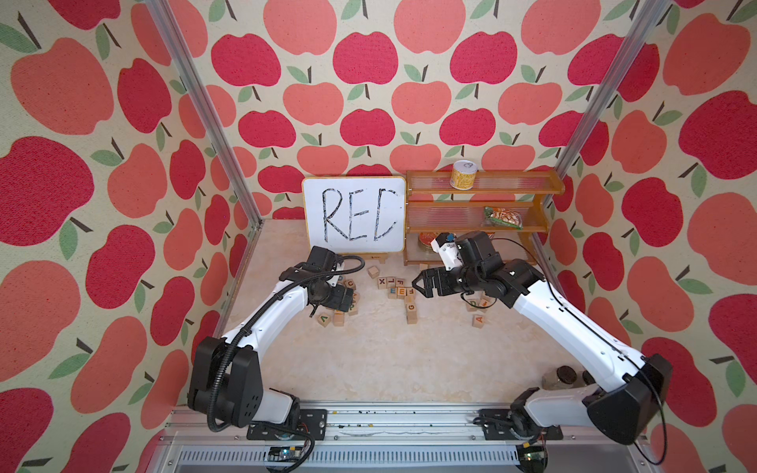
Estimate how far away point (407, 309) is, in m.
0.94
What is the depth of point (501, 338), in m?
0.91
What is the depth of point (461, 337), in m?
0.92
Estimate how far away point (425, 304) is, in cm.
98.0
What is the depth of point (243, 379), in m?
0.42
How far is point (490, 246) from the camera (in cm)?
57.5
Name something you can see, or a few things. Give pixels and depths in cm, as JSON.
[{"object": "green snack bag", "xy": [505, 216], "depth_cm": 95.5}, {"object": "plain wooden block", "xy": [373, 272], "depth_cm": 103.2}]
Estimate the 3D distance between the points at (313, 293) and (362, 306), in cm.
37.0
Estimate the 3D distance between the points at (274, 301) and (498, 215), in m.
0.75
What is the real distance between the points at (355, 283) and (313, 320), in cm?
18.9
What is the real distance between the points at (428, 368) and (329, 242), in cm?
52.9
